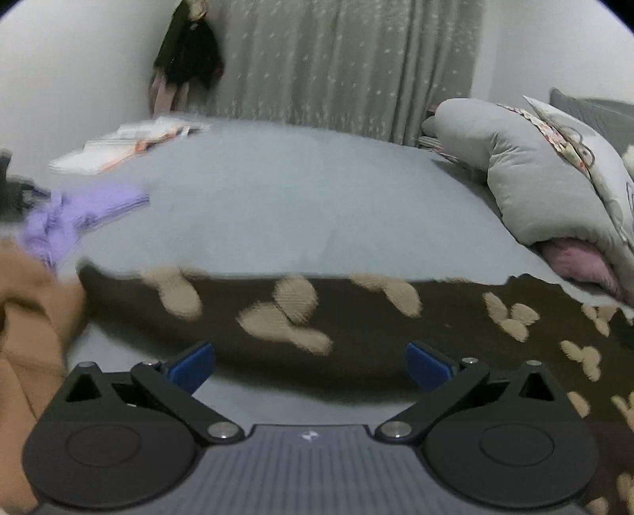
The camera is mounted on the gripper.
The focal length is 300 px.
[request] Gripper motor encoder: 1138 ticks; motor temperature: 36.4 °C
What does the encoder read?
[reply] 1138 ticks
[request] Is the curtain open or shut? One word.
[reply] Shut
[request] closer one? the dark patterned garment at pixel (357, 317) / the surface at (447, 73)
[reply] The dark patterned garment at pixel (357, 317).
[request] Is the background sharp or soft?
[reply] The background looks soft and slightly blurry.
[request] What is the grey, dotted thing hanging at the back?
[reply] It is a curtain.
